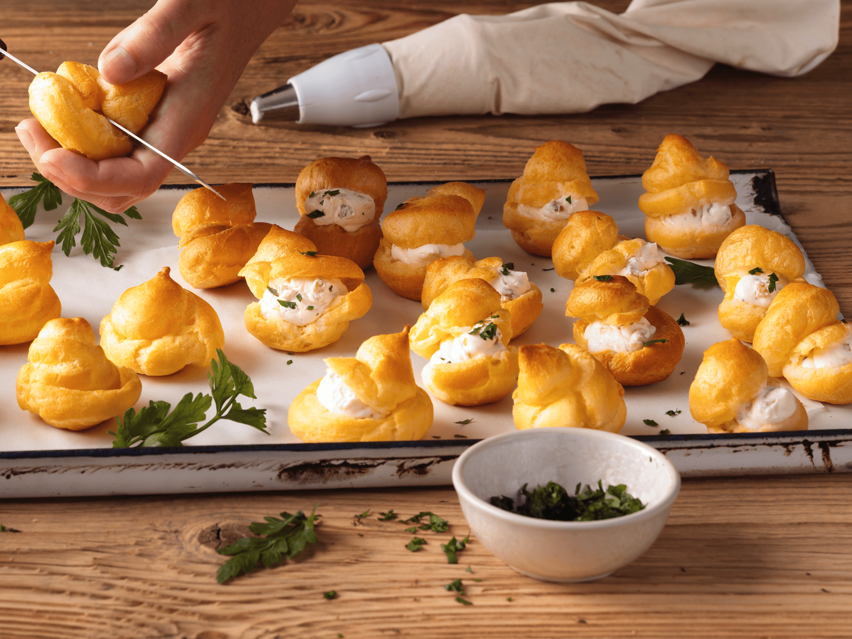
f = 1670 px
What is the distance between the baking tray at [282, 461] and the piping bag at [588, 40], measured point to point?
47.3 cm

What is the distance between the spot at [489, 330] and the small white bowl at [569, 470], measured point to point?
10.6 cm

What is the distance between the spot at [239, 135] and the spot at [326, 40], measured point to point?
15.1 cm

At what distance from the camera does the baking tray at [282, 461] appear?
71.2 cm

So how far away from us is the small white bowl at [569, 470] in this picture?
69.1 cm

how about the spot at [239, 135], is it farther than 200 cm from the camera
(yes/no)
no

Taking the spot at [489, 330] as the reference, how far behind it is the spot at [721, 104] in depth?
32.3 cm

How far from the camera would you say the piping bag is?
108.6 cm

